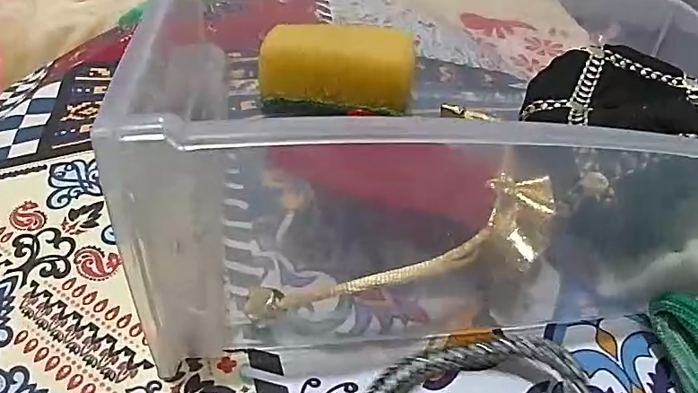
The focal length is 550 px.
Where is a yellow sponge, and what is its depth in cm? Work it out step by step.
Position in the image: (309, 66)
Opposite edges: (258, 69), (414, 69)
Span in pixels = 414 - 258 = 156 px
Real span ≈ 6.3 cm
Distance from the camera = focal length * real span / span in pixels = 550 * 6.3 / 156 = 22.2 cm
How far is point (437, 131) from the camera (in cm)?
10.2
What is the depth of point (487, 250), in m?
0.134
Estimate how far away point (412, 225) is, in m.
0.120
